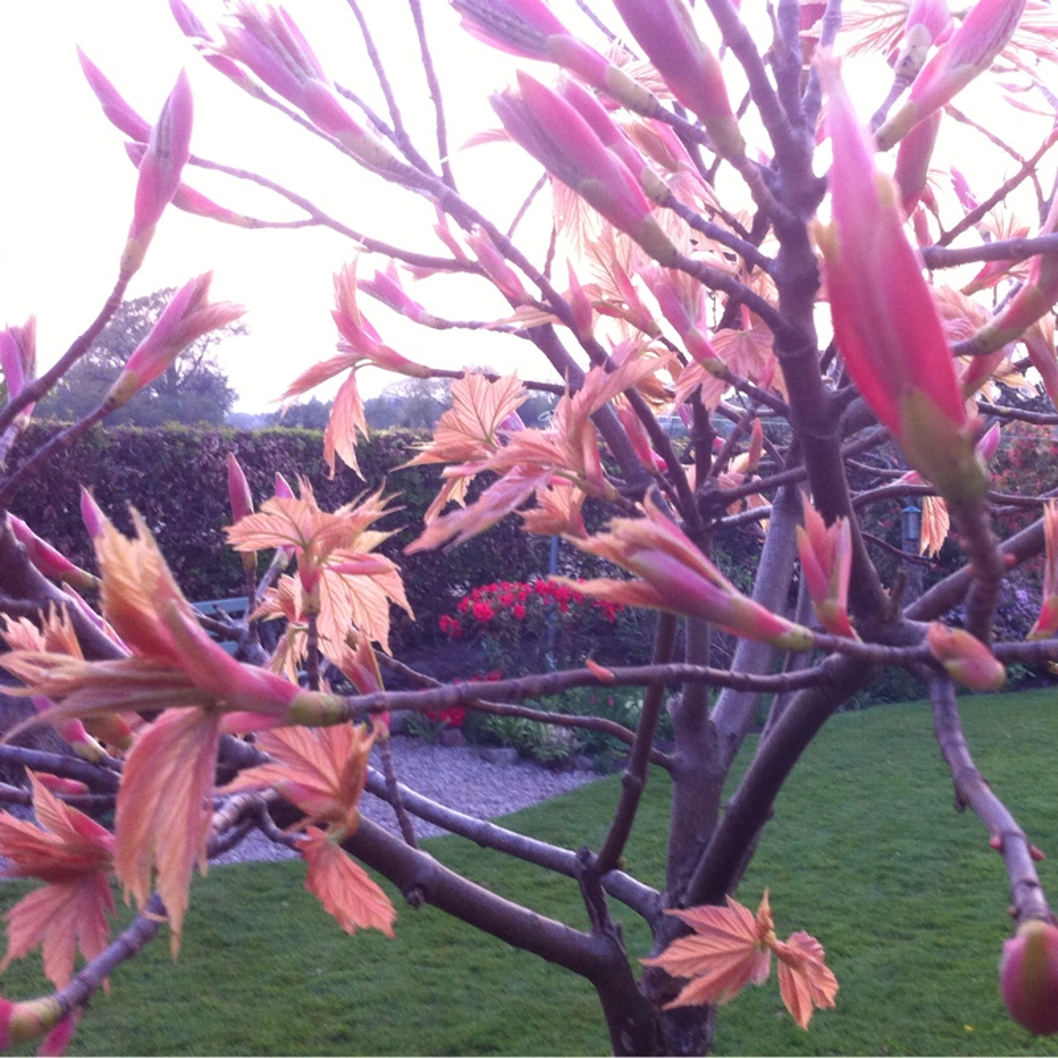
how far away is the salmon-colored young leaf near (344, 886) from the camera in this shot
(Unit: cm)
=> 41.1 cm, roughly.
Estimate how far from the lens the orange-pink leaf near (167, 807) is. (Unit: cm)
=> I'd say 37.2 cm.
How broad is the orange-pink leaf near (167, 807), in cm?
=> Maybe 2.2 cm.
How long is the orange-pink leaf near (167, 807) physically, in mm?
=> Estimated 59 mm.
